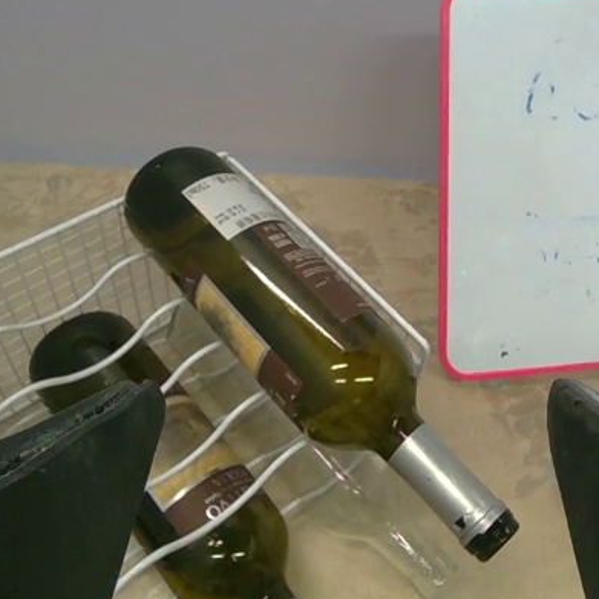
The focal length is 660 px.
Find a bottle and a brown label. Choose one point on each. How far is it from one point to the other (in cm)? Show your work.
Bottle: pixel (324, 353), depth ≈ 33.7 cm
Brown label: pixel (201, 503), depth ≈ 36.8 cm
Gap in the image plane ≈ 11.3 cm
Depth gap = 36.8 - 33.7 = 3.1 cm
Distance = √(gap in the image plane² + depth gap²) = √(11.3² + 3.1²) = 11.7 cm
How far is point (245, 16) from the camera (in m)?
0.538
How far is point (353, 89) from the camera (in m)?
0.602
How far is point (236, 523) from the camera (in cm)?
37.4
